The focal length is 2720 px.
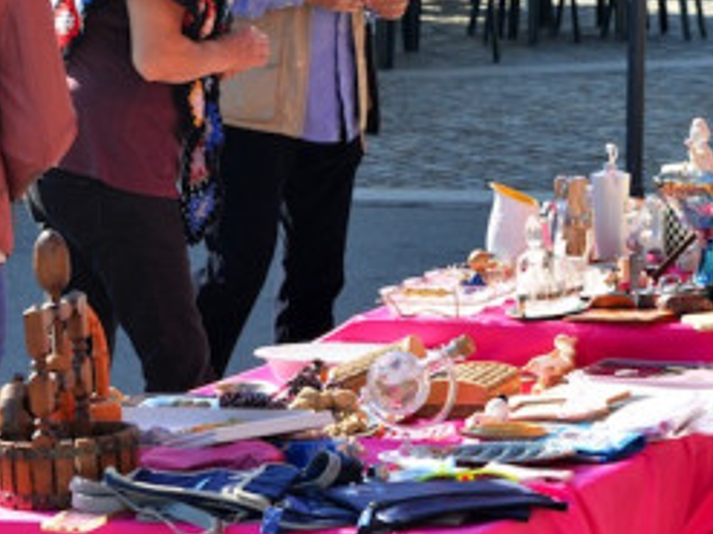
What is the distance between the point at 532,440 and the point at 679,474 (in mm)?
282

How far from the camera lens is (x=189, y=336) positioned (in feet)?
17.2

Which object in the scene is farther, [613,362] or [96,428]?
[613,362]

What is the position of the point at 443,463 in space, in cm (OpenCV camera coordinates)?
(13, 29, 407)

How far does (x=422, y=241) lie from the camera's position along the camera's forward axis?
32.1 feet

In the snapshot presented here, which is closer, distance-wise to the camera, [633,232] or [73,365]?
[73,365]

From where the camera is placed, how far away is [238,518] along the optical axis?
3.75m

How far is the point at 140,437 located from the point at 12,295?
16.3 ft

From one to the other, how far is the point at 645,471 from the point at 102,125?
1.44 m

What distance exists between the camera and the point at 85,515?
12.5ft

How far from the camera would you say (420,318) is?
5.03 metres

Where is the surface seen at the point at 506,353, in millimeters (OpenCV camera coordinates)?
(275, 158, 4999)

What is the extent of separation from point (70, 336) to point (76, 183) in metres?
1.32

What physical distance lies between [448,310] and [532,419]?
29.9 inches

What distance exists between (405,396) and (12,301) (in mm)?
4477

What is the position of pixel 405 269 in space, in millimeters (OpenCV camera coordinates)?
(168, 10, 9300)

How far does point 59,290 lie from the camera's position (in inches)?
157

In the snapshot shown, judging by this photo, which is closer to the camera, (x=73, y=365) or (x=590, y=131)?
(x=73, y=365)

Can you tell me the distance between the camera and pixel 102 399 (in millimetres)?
3988

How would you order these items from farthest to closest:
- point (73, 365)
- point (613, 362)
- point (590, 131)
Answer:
point (590, 131)
point (613, 362)
point (73, 365)

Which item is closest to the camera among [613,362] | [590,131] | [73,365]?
[73,365]

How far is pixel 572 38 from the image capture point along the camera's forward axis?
1597 cm

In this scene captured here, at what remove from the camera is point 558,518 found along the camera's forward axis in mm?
3854
